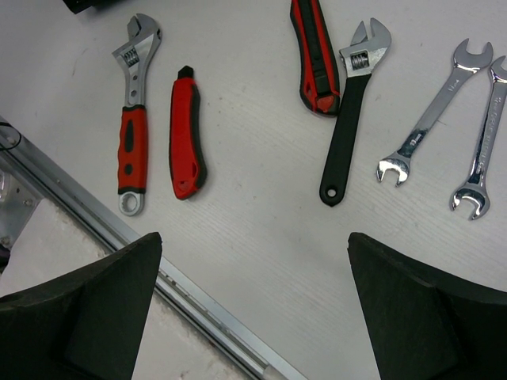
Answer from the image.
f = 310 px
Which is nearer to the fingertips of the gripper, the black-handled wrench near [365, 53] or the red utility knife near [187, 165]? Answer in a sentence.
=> It's the red utility knife.
